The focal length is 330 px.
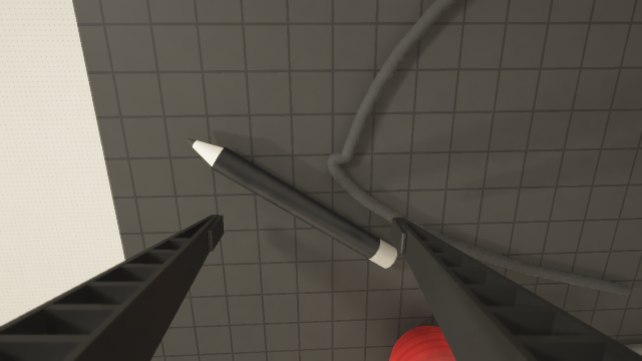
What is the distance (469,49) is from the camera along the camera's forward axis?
139 millimetres

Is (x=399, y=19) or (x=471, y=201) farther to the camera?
(x=471, y=201)

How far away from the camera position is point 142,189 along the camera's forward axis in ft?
0.49

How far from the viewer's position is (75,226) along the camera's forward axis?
2.715 ft

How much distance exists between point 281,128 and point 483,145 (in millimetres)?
93

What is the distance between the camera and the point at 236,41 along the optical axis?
13.4 cm

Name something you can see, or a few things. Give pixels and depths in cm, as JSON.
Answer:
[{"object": "marker", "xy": [296, 203], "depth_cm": 14.4}]

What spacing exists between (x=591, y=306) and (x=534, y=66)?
137 millimetres

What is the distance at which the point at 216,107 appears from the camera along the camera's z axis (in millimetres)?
141

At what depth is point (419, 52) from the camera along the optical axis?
0.14 m

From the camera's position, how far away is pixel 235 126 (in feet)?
0.47

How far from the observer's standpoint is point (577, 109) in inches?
5.86

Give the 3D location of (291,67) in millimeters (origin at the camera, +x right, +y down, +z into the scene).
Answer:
(-12, -47, 138)

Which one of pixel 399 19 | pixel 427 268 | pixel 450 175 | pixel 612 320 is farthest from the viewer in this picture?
pixel 612 320

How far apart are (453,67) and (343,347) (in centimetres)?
15.2

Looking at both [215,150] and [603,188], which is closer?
[215,150]

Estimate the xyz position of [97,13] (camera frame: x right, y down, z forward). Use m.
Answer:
(-0.087, -0.065, 0.129)

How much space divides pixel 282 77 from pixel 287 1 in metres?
0.03
